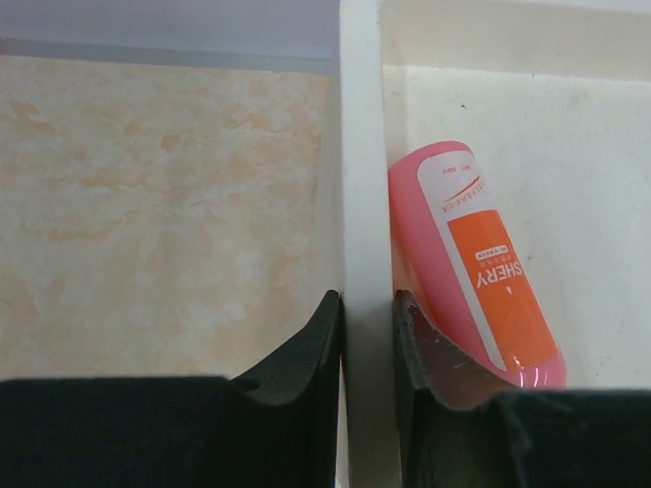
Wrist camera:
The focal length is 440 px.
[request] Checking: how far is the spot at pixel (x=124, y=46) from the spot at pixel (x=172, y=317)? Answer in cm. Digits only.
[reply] 30.2
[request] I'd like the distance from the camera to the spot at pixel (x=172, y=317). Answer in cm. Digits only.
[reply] 38.4
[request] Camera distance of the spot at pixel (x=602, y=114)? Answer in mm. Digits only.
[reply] 179
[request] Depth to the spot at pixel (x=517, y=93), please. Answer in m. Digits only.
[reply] 0.180
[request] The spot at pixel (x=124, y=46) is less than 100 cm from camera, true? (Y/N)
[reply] Y.
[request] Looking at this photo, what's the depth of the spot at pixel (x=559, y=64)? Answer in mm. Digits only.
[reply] 177
